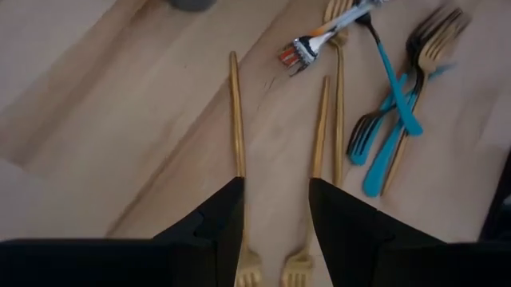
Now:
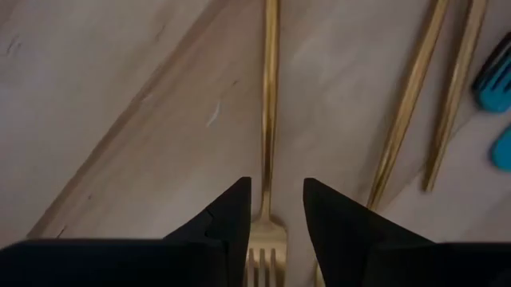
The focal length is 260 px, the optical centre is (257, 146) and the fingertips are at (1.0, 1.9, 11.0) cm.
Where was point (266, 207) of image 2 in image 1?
[246, 244]
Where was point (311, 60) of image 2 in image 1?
[261, 146]
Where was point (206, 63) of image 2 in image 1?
[197, 152]
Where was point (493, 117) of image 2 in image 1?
[359, 168]
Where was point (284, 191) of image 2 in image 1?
[256, 231]
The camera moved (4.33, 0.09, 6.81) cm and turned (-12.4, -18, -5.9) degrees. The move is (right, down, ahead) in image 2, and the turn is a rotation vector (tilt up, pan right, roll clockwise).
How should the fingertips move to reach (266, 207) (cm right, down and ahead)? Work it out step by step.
Match in image 1: (246, 244)
Lens distortion: small
Corrected for the turn = (246, 244) rotated by (12.4, 18, 5.9) degrees = (321, 188)
Disparity in x = 321 - 266 = 55 px
Pixels from centre = 321 - 257 = 64 px
Depth = (focal length * move right - pixels from centre * move ahead) / disparity = (260 * 4.33 - 64 * 6.81) / 55 = (1125.8 - 435.84) / 55 = 689.96 / 55 = 12.5 cm
Right of the camera = (x - centre x) * depth / focal length = (266 - 257) * 12.5 / 260 = 0.4 cm
Down from the camera = (y - centre y) * depth / focal length = (207 - 146) * 12.5 / 260 = 2.9 cm
Offset = (right, down, depth) - fingertips = (0.4, 2.9, 12.5) - (1.0, 1.9, 11.0) = (-0.6, 1.0, 1.5) cm
Between the fingers? maybe
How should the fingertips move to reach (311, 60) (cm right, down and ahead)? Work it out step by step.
Match in image 1: (261, 146)
Lens distortion: small
Corrected for the turn = (261, 146) rotated by (12.4, 18, 5.9) degrees = (350, 92)
Disparity in x = 350 - 311 = 39 px
Pixels from centre = 350 - 257 = 93 px
Depth = (focal length * move right - pixels from centre * move ahead) / disparity = (260 * 4.33 - 93 * 6.81) / 39 = (1125.8 - 633.33) / 39 = 492.47 / 39 = 12.6 cm
Right of the camera = (x - centre x) * depth / focal length = (311 - 257) * 12.6 / 260 = 2.6 cm
Down from the camera = (y - centre y) * depth / focal length = (60 - 146) * 12.6 / 260 = -4.2 cm
Offset = (right, down, depth) - fingertips = (2.6, -4.2, 12.6) - (1.0, 1.9, 11.0) = (1.6, -6.1, 1.6) cm
Between the fingers? no
